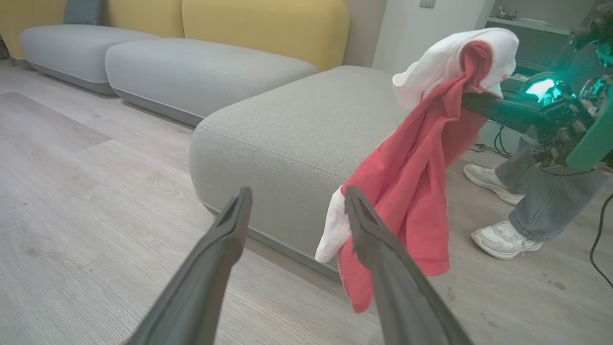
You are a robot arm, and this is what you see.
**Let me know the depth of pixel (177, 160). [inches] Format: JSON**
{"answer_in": 40.4}

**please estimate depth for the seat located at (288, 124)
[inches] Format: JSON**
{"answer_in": 21.7}

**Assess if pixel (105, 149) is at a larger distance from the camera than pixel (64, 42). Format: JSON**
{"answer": false}

